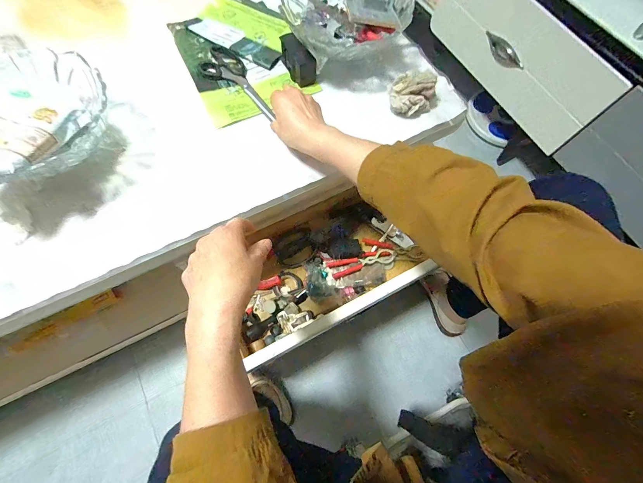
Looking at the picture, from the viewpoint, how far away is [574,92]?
0.748 metres

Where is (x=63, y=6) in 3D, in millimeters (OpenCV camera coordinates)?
(-543, -495, 608)

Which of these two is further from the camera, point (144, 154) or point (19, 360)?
point (19, 360)

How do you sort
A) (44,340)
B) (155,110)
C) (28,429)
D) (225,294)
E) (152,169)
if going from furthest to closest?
(28,429), (44,340), (155,110), (152,169), (225,294)

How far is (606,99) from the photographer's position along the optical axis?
684 millimetres

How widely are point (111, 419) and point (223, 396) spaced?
2.587 ft

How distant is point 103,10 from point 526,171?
1310 millimetres

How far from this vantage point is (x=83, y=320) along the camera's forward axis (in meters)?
0.659

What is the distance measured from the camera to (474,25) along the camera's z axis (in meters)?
0.854

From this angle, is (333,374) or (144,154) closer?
(144,154)

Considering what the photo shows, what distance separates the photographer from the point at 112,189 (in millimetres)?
452

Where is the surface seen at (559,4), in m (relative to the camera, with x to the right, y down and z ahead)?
(0.557, -0.554, 0.676)

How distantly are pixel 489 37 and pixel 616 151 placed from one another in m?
0.454

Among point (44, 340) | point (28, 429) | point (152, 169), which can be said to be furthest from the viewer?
point (28, 429)

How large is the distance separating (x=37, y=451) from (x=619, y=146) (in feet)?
5.177

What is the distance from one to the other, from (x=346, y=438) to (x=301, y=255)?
45.2 centimetres

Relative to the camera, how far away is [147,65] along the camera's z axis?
21.67 inches

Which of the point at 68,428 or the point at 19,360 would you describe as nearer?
the point at 19,360

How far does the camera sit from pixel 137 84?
53.7 cm

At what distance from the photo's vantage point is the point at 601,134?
72.8 centimetres

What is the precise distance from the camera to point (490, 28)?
817 mm

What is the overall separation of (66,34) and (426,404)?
3.864 feet

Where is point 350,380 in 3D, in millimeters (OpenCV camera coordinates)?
(74, 358, 745)
